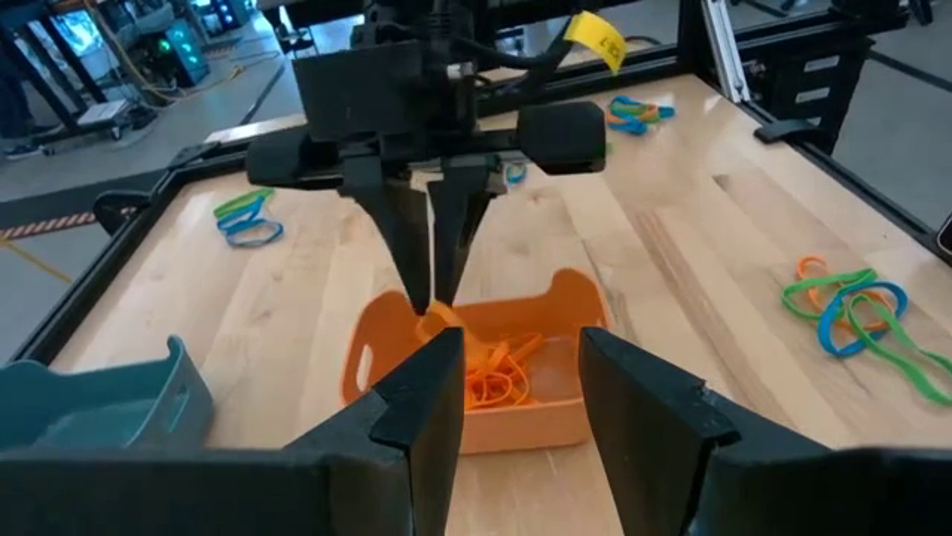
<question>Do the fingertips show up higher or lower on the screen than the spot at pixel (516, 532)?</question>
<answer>higher</answer>
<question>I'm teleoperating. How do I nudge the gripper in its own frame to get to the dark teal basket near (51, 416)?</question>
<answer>left by 13.0 inches, down by 6.6 inches, forward by 7.9 inches</answer>
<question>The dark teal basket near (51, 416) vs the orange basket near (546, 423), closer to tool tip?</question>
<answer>the orange basket</answer>
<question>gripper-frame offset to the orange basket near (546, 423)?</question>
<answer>right by 1.0 inches, down by 4.1 inches, forward by 4.5 inches</answer>
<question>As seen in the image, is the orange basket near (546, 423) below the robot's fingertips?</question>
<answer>yes</answer>
